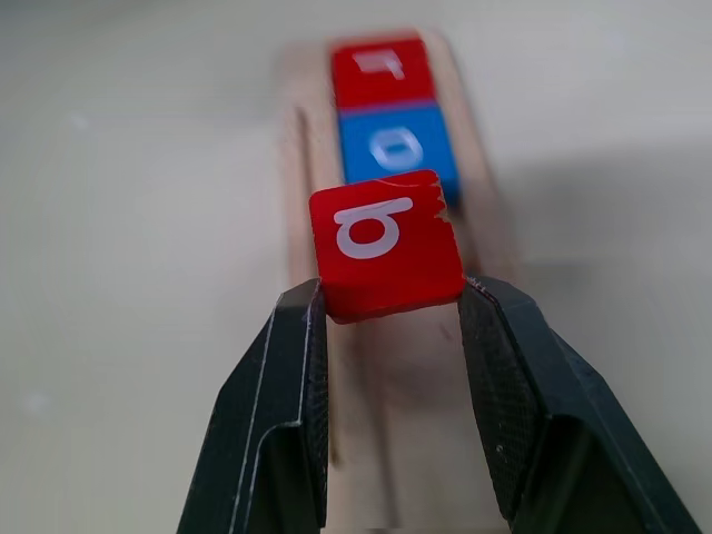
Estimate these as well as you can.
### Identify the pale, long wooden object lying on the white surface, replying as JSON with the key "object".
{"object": "wooden tray"}

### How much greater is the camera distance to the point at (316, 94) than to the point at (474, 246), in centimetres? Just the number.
2.5

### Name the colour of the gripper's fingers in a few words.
Black or dark grey

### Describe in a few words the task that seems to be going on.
Placing letter blocks in a row

